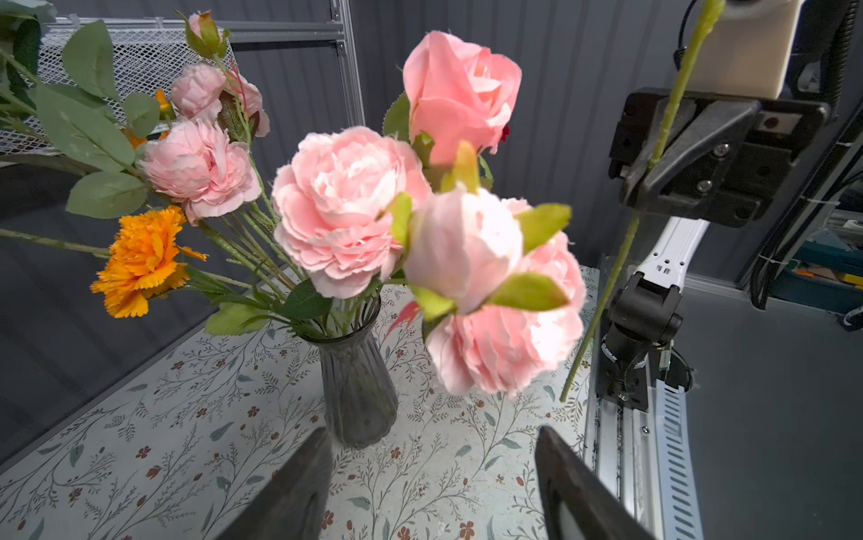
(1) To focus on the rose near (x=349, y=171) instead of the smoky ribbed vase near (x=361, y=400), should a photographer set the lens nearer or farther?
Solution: nearer
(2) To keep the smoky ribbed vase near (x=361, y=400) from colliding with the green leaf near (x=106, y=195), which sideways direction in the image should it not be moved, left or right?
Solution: left
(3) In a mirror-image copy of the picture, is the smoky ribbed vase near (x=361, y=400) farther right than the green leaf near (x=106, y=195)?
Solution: no
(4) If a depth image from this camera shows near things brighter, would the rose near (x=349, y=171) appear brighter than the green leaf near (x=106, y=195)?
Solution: yes
